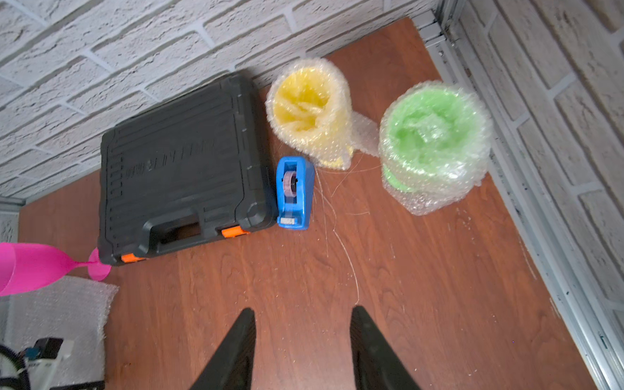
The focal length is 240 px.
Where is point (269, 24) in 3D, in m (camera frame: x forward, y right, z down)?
(0.405, -0.074, -0.278)

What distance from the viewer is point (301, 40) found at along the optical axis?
0.449m

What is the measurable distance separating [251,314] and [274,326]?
372 mm

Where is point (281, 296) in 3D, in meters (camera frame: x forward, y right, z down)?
(0.423, -0.056, 0.167)

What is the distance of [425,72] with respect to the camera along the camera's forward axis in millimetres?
420

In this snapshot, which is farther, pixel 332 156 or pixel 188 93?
pixel 188 93

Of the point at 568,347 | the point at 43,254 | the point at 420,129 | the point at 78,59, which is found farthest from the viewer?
the point at 43,254

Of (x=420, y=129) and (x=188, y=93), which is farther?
(x=188, y=93)

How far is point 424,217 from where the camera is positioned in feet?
1.265

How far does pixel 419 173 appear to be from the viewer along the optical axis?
0.778 ft

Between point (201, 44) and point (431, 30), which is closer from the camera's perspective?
point (201, 44)

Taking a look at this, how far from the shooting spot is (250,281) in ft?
1.448

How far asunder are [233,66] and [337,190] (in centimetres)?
30.7

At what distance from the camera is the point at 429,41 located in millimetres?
445

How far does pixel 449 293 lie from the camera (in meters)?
0.362

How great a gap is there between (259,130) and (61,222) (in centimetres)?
61.2

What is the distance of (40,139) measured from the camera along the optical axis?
0.484 m

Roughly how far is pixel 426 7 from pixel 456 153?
381 millimetres

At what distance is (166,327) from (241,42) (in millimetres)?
532

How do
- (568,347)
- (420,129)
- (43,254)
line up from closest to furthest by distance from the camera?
(420,129) < (568,347) < (43,254)

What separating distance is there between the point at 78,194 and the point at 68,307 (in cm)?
25.7

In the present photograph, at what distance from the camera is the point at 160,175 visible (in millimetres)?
443

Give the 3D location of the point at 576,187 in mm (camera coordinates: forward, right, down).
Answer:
(325, 349, -9)
